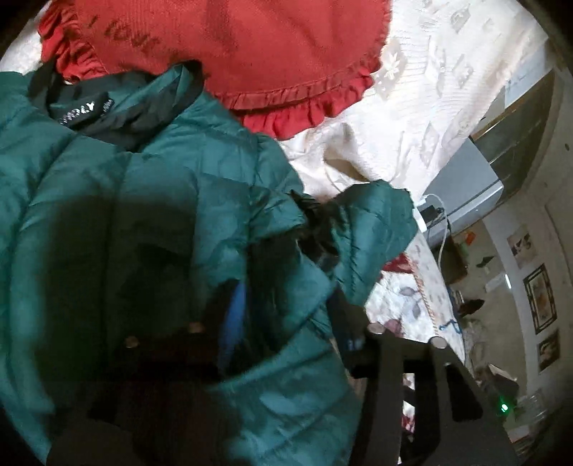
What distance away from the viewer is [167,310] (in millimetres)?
112

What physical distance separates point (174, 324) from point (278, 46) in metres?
0.237

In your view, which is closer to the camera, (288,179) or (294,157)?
(288,179)

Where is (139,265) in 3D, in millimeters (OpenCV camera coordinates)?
(-86, 18, 111)

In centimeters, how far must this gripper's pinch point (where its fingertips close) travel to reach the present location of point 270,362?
6.0

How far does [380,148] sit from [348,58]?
202 millimetres

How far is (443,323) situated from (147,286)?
0.566 meters

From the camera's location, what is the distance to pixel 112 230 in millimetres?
105

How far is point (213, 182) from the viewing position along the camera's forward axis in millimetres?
173

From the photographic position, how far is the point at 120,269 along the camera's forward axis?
101mm

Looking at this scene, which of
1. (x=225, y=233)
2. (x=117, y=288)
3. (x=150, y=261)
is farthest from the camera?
(x=225, y=233)

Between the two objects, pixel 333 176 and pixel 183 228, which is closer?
pixel 183 228

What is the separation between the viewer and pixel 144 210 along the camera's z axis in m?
0.122

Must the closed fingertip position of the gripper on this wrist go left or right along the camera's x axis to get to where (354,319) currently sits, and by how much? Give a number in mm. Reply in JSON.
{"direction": "right", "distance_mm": 29}

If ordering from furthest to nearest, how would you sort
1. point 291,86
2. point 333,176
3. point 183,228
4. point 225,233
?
point 333,176 → point 291,86 → point 225,233 → point 183,228

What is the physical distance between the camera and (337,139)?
312 millimetres

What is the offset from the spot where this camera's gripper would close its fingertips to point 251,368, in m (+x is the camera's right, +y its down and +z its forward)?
(-0.022, 0.057, 0.000)

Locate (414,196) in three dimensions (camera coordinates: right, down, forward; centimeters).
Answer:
(38.4, -11.1, 56.4)

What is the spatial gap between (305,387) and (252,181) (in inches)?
7.22

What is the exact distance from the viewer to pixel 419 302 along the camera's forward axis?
37.2 cm

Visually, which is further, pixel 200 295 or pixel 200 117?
pixel 200 117

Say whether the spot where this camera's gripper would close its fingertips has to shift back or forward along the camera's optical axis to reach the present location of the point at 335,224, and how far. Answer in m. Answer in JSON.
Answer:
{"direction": "forward", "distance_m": 0.090}

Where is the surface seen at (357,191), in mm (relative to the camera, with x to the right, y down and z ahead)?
(81, -47, 231)

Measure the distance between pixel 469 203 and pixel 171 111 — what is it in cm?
118.6

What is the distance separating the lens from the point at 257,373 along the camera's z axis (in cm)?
13.1

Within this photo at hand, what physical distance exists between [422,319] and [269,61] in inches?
18.85

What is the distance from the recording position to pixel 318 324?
0.647 feet
